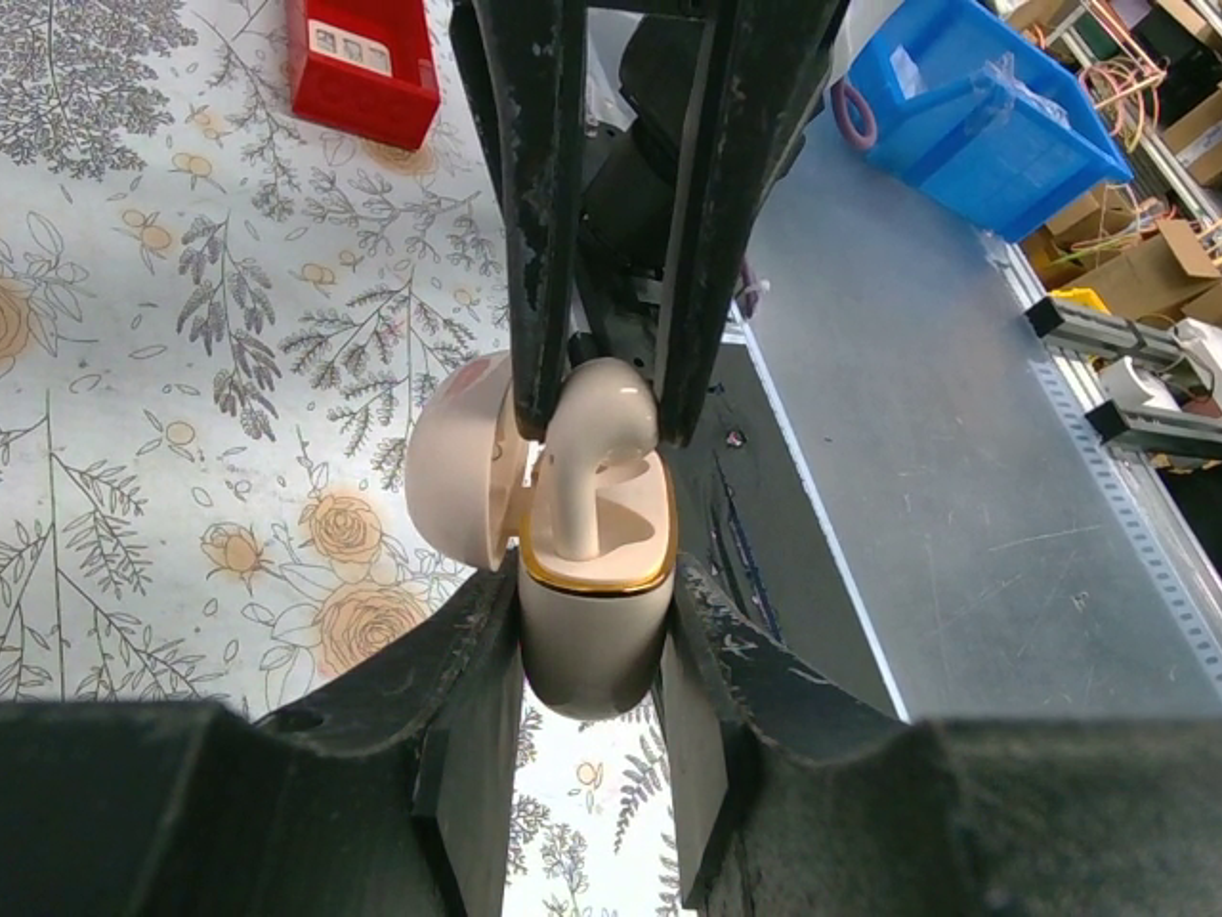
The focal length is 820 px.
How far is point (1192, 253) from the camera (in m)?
2.701
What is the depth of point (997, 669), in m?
0.452
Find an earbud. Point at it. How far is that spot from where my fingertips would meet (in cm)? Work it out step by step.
Where the fingertips would meet: at (591, 571), depth ≈ 14.9 cm
Earbud: at (602, 428), depth ≈ 10.6 cm
Ahead = object depth - fingertip depth = 10.6 - 14.9 = -4.3 cm
Right of the fingertips ≈ 0.2 cm
Down from the fingertips ≈ -2.4 cm
Distance = √(ahead² + right² + down²) = √((-4.3)² + 0.2² + (-2.4)²) = 4.9 cm
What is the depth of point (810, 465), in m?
0.457
